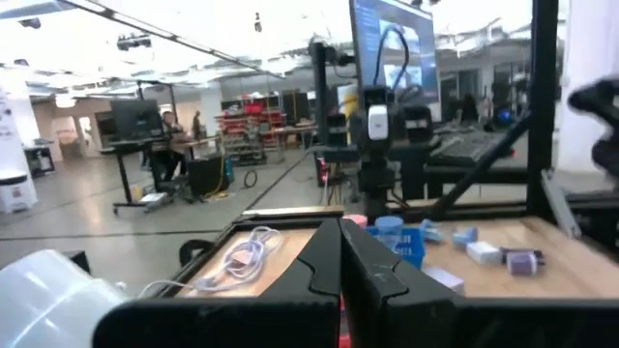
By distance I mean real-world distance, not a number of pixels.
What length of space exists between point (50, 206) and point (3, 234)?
3.043 ft

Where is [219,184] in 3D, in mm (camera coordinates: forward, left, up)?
(4401, 1310, -102)

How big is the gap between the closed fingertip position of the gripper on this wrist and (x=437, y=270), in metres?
0.458

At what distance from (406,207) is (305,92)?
455.1 cm

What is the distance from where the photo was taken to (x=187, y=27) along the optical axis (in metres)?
4.475

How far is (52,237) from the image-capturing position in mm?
3415

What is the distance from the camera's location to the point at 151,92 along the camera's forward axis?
499.8 centimetres

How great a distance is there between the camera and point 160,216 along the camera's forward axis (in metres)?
3.829

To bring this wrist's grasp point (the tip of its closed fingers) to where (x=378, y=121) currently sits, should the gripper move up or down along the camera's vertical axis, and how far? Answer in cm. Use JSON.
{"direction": "up", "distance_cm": 10.9}

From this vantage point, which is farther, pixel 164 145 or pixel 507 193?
pixel 164 145

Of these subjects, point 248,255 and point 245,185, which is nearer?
point 248,255

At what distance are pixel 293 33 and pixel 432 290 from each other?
529.4 centimetres

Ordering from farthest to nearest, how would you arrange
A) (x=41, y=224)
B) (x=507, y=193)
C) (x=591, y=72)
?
(x=41, y=224) > (x=591, y=72) > (x=507, y=193)

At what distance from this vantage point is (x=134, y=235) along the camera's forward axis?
10.649 ft

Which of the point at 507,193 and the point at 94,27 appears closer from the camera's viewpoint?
the point at 507,193

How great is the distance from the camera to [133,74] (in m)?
4.917

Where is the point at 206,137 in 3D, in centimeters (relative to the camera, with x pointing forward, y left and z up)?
(505.6, 170.9, 63.3)

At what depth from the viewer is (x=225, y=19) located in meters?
4.704

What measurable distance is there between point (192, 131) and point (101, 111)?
148.7 centimetres

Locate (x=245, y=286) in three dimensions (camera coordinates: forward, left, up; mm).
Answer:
(546, 117, -192)

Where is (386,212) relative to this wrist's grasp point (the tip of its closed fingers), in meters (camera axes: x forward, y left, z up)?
(0.646, -0.168, -0.066)

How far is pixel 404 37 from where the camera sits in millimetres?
1222

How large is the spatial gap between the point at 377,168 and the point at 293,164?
14.689 feet

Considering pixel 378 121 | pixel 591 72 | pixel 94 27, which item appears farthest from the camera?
pixel 94 27

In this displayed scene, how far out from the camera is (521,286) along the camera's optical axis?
46.0cm

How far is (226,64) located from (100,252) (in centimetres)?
329.1

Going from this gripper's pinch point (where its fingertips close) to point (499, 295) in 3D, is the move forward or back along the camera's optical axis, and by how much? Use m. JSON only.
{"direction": "forward", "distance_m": 0.336}
